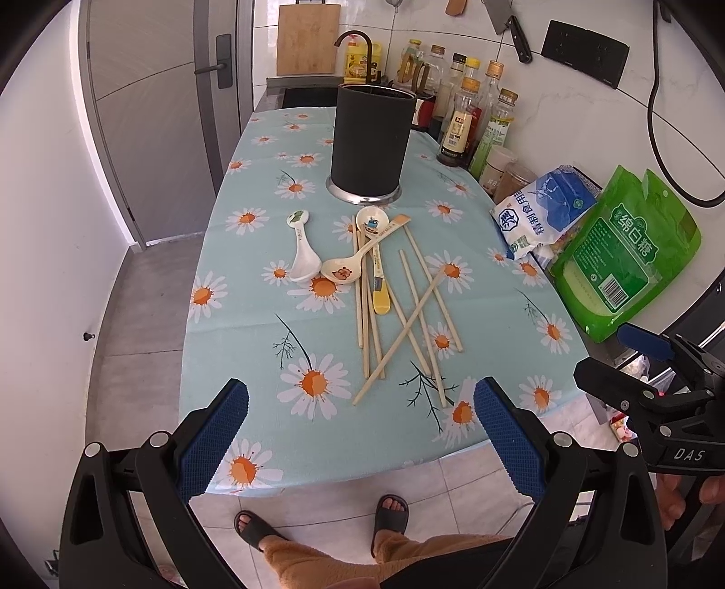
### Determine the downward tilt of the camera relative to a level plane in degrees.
52

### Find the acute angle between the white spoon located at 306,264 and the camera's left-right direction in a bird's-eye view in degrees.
78

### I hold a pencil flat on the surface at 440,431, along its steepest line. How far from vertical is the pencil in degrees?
90

